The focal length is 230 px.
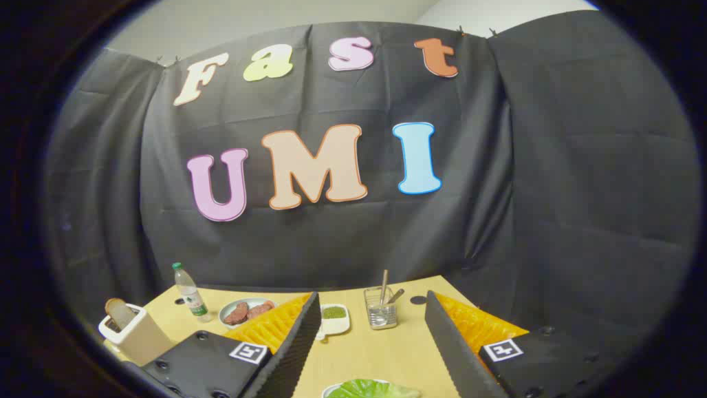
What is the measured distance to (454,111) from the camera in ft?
2.658

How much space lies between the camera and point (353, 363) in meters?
0.374

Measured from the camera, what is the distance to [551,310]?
20.80 inches

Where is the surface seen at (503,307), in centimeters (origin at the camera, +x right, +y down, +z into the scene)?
(70.8, 60.4, 79.2)

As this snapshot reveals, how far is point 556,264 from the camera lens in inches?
22.22

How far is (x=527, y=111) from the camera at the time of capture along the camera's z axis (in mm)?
663

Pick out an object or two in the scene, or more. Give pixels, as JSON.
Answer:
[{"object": "plastic bottle", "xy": [190, 292]}, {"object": "white toaster", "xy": [134, 335]}]

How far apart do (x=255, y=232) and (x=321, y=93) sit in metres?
0.677

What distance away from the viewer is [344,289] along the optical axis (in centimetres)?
87.1

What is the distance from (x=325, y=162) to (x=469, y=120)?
0.622 metres

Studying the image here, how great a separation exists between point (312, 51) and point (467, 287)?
1.380 meters

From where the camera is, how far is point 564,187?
54.2 centimetres

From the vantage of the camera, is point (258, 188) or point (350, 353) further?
point (258, 188)

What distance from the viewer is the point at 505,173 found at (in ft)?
2.613

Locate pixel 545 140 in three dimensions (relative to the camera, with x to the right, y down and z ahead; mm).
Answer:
(723, -271, 607)

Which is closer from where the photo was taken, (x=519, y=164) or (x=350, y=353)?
(x=350, y=353)

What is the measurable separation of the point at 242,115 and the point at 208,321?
0.873 m

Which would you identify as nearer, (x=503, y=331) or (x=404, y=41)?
(x=503, y=331)
